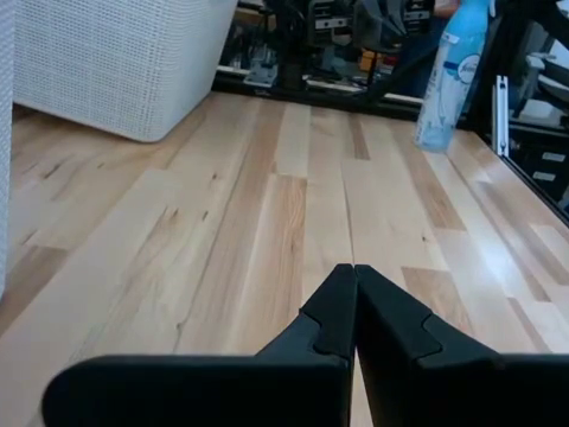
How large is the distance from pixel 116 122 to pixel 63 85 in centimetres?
6.6

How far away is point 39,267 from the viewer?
270 millimetres

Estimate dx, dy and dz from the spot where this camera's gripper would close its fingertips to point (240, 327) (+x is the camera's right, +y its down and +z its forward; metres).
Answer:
(-0.048, 0.052, 0.136)

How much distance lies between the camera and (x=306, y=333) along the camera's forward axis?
66 millimetres

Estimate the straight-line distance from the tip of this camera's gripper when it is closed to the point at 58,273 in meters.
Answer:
0.232

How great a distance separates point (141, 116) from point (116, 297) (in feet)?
0.869

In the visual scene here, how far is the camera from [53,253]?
0.282 meters

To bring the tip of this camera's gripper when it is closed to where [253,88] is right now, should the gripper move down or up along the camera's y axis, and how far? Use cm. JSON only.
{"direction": "up", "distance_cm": 23.7}

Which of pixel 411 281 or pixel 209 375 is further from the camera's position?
pixel 411 281

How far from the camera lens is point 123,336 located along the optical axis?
0.772ft

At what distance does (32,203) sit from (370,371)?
0.334 meters

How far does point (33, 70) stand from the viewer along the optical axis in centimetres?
45.1

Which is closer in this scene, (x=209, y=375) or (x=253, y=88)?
(x=209, y=375)

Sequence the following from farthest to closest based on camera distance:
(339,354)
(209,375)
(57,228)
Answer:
(57,228), (339,354), (209,375)

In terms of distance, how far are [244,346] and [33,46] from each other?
1.341 ft

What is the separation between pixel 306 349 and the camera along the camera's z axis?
60 millimetres

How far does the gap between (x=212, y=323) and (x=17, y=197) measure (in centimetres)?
21.8

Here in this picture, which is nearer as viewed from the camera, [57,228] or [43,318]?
[43,318]

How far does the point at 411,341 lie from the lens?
6.1 cm

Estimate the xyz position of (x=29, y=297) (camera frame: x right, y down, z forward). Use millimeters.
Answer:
(-156, 51, 248)

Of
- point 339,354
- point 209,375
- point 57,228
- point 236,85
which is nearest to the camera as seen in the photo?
point 209,375

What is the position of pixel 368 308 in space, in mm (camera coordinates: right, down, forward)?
(18, 20, 81)

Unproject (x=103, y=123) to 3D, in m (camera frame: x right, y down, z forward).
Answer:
(-0.211, -0.105, 0.471)

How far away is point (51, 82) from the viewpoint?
0.455 meters

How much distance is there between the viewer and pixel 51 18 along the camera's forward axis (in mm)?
417

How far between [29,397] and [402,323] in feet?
0.688

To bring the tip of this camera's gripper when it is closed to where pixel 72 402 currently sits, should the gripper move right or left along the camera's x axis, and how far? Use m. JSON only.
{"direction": "left", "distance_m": 0.040}
